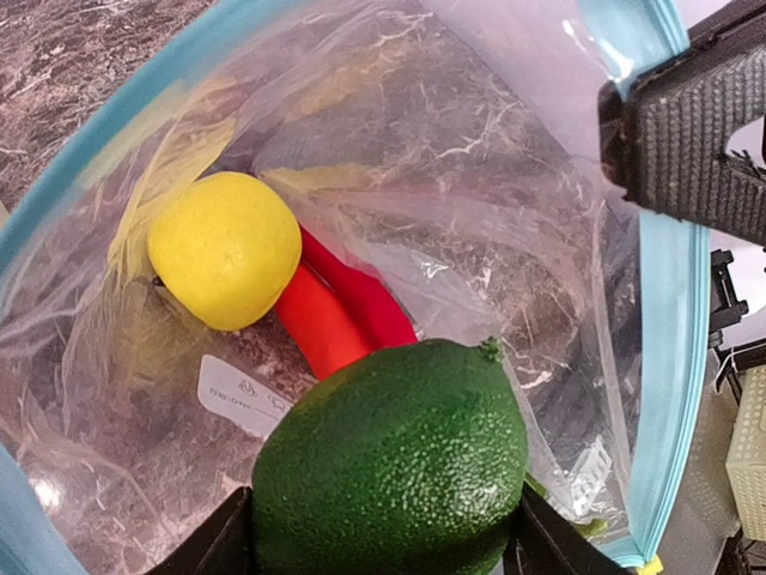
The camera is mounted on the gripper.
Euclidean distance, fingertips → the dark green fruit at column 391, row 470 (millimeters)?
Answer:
Close to 31 millimeters.
